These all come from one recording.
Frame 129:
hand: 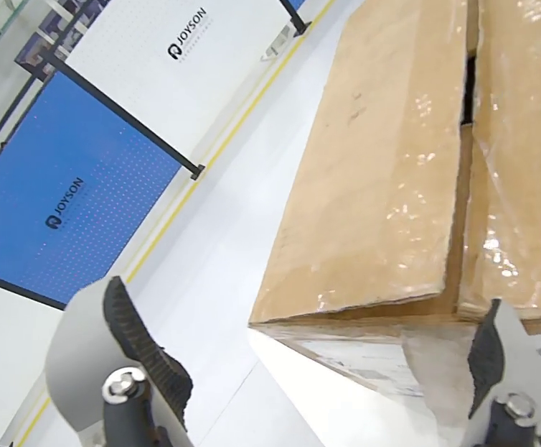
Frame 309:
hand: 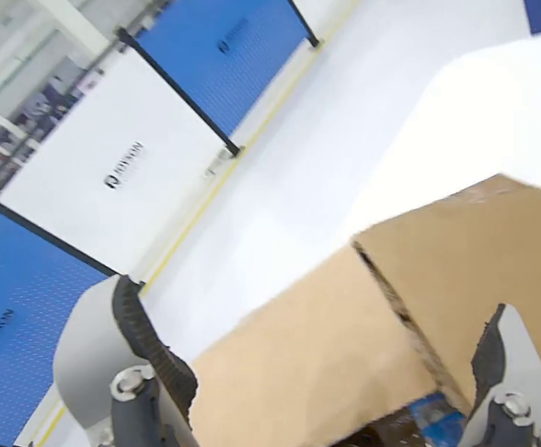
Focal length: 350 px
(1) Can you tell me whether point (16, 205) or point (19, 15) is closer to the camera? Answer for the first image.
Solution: point (16, 205)
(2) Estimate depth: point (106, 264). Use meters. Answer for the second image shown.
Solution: 2.62
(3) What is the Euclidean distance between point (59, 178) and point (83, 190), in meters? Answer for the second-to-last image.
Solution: 0.15
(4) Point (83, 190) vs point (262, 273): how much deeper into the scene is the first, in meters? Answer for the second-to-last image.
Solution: 1.02
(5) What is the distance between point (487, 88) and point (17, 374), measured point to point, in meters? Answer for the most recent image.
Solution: 3.01
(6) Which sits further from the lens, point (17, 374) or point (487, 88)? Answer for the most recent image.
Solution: point (17, 374)
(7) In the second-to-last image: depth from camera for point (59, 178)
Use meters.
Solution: 2.50
